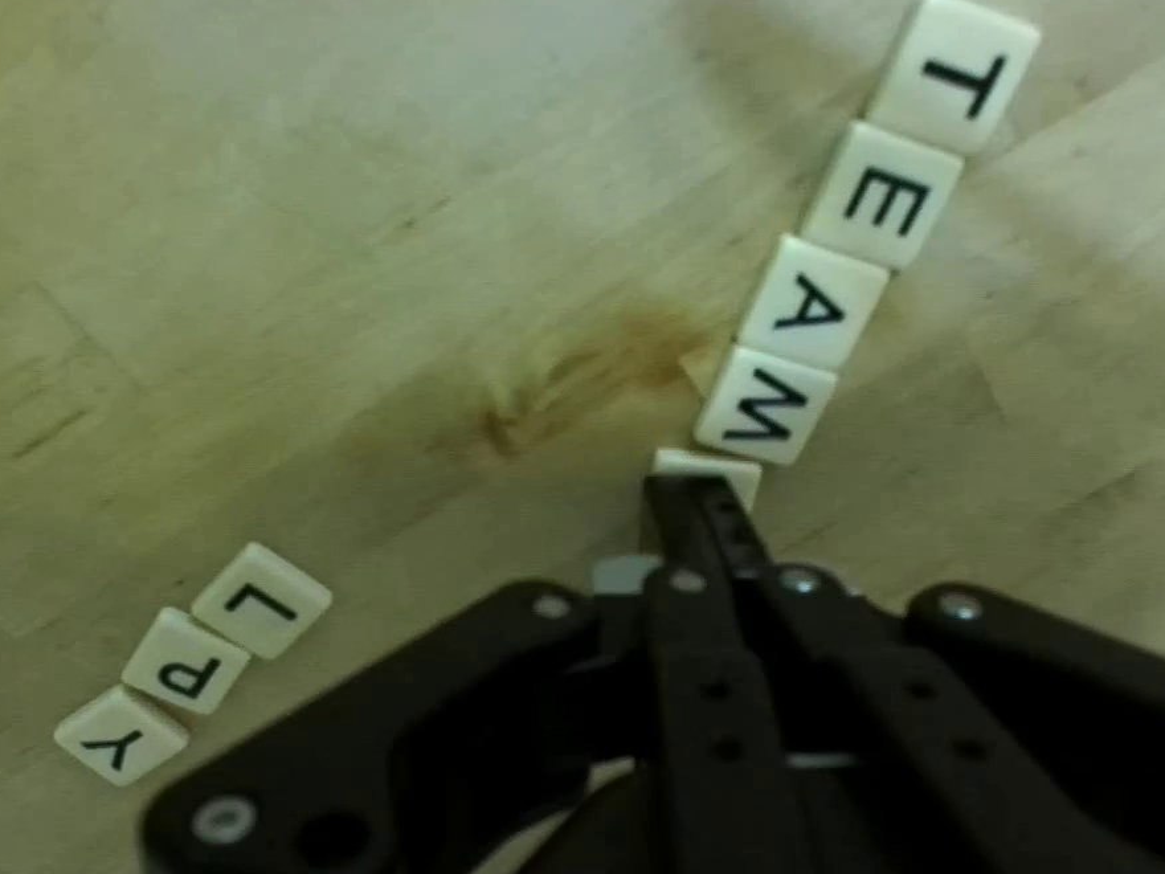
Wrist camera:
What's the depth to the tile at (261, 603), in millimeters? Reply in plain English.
The camera is separated from the tile at (261, 603) by 176 millimeters.
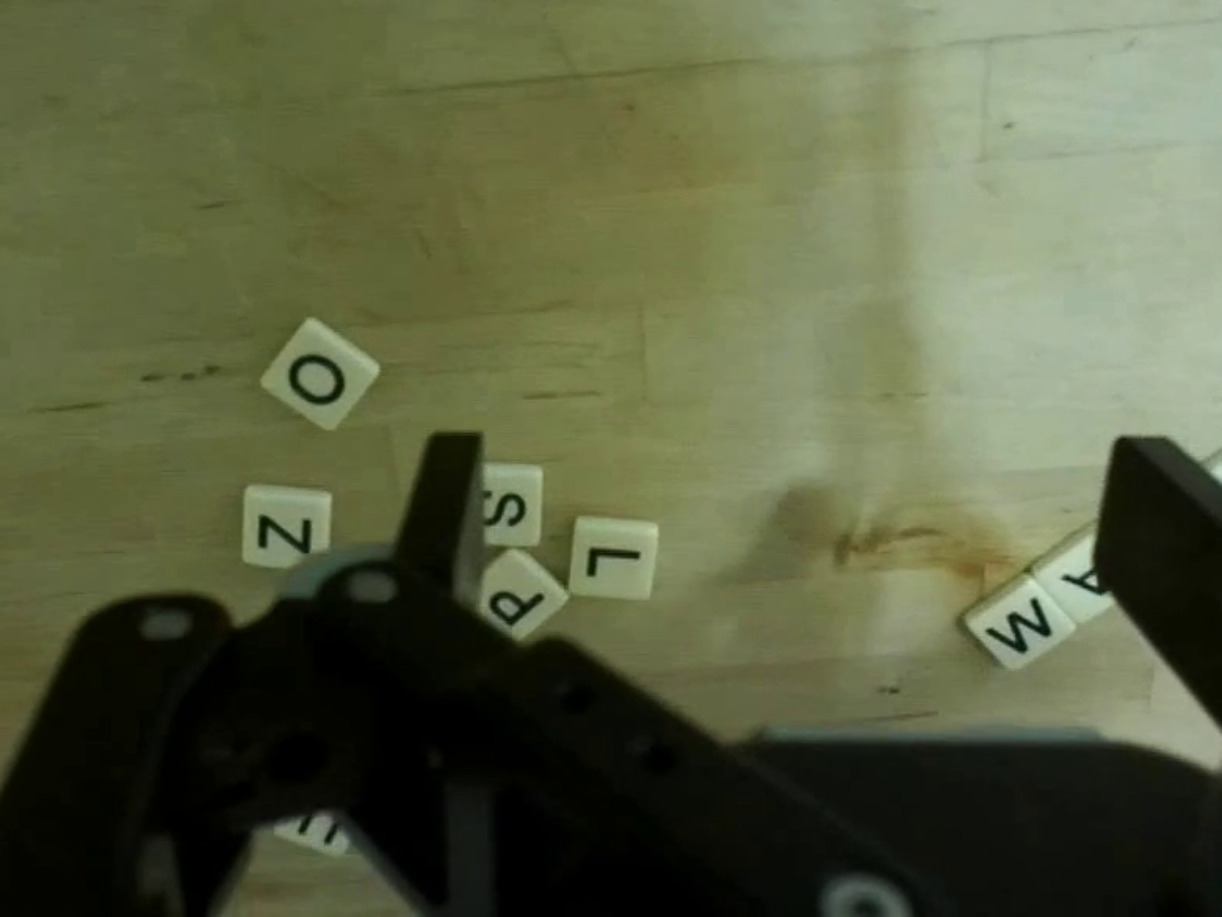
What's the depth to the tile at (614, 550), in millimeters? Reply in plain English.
The camera is separated from the tile at (614, 550) by 257 millimeters.
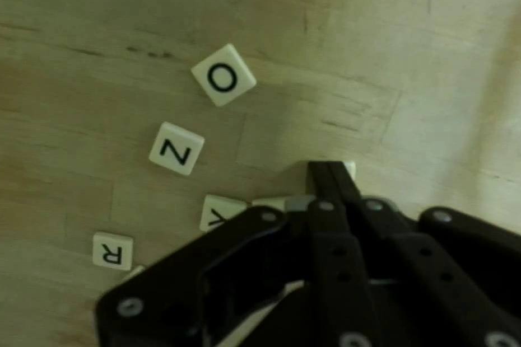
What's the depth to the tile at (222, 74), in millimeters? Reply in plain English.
The camera is separated from the tile at (222, 74) by 156 millimeters.
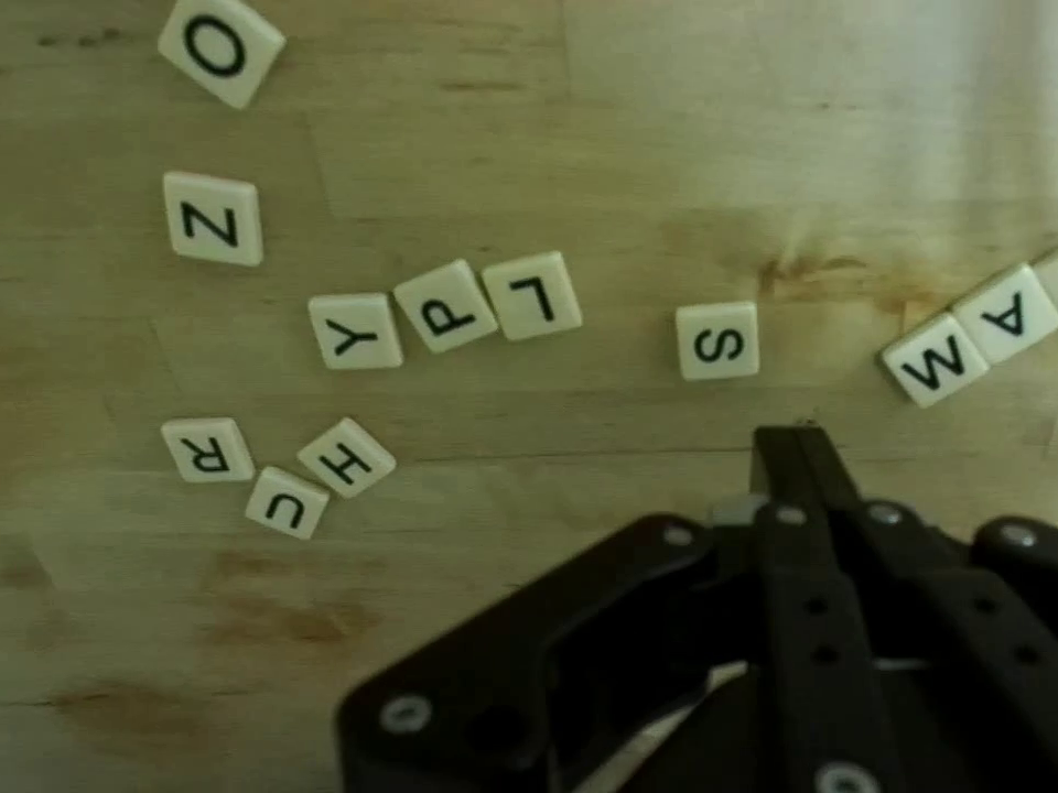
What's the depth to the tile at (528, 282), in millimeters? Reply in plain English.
The camera is separated from the tile at (528, 282) by 184 millimeters.
